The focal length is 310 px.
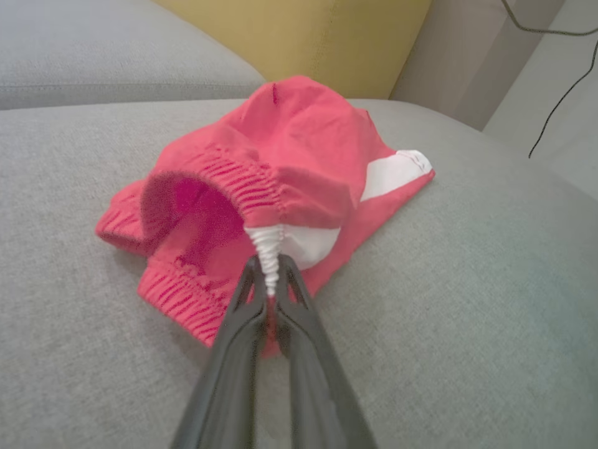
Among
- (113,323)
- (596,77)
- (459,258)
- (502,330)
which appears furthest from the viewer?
(596,77)

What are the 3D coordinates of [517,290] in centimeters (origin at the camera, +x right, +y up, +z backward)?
(16.4, -4.9, -24.5)

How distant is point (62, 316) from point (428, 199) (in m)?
0.29

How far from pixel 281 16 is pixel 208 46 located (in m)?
0.16

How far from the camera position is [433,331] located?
0.19 m

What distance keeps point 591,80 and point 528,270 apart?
760mm

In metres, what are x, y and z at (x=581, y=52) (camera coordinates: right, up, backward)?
(0.631, 0.383, -0.698)

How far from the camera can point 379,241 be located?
227mm

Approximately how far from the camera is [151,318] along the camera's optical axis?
13.7cm

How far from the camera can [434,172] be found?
0.32 metres

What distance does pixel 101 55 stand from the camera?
42.9 cm

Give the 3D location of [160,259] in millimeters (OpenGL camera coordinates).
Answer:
(-55, -14, -116)

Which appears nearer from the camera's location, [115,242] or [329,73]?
[115,242]

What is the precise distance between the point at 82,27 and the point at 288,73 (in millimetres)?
382

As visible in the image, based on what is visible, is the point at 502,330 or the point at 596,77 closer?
the point at 502,330

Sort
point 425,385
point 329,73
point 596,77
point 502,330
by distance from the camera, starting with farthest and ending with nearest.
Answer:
1. point 596,77
2. point 329,73
3. point 502,330
4. point 425,385

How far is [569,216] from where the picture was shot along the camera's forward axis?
1.248ft

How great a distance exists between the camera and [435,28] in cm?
65.7

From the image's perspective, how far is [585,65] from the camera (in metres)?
0.71

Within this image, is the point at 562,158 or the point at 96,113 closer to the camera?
the point at 96,113

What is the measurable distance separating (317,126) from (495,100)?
750 millimetres

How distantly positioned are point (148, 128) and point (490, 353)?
304 millimetres

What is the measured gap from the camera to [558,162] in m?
0.81
